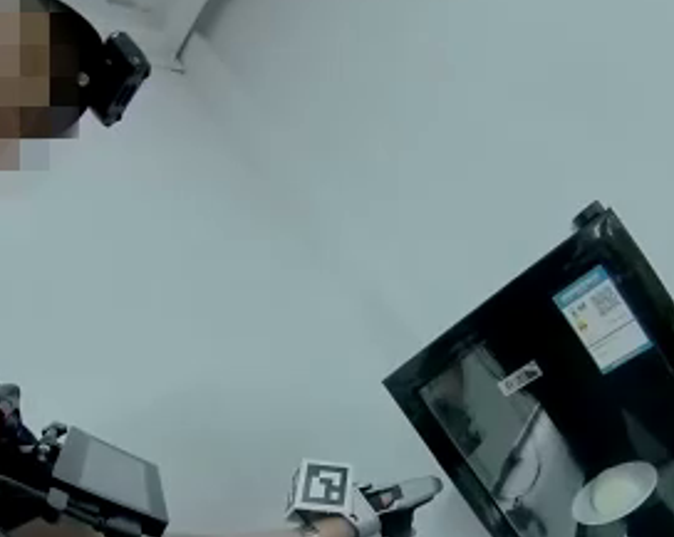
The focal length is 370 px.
Q1. Find the depth of the spot at pixel (472, 528). Tell me briefly.
A1. The depth of the spot at pixel (472, 528) is 769 mm.

Q2. Distance from camera: which is greater, the spot at pixel (402, 293) or the spot at pixel (590, 515)? Answer in a sentence.
A2. Depth comparison of the spot at pixel (402, 293) and the spot at pixel (590, 515): the farther is the spot at pixel (402, 293).

Q3. depth check: the spot at pixel (328, 97) vs the spot at pixel (434, 298), which is farther
Answer in a sentence.
A3. In this photo, of the spot at pixel (328, 97) and the spot at pixel (434, 298), the more distant one is the spot at pixel (328, 97).

Q4. What's the camera's distance to the spot at pixel (345, 261)? Answer in a sentence.
A4. In this image, the depth of the spot at pixel (345, 261) is roughly 1215 mm.

Q5. camera to the spot at pixel (313, 117) distance pls
Answer in a sentence.
A5. The image puts the spot at pixel (313, 117) at a depth of 1319 mm.

Q6. what is distance between the spot at pixel (434, 298) and the spot at pixel (313, 117)
Answer in a sentence.
A6. The vector from the spot at pixel (434, 298) to the spot at pixel (313, 117) has a length of 745 mm.

